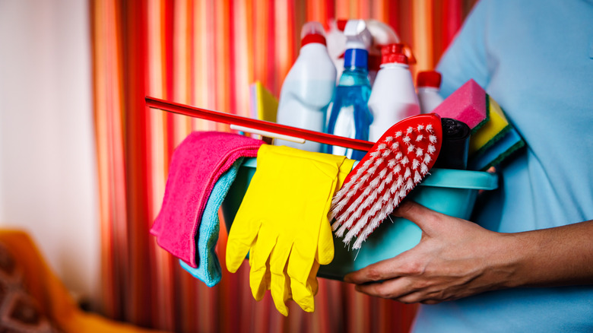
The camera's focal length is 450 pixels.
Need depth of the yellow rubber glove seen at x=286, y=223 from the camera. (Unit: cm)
I'd say 53 cm.
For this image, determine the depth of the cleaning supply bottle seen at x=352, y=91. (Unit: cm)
About 69 cm.
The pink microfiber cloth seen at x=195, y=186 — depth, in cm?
It's about 59 cm away.
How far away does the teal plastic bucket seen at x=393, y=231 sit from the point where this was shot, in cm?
Roughly 60 cm from the viewpoint.
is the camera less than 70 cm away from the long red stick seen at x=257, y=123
yes
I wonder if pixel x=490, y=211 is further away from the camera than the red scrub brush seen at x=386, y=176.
yes
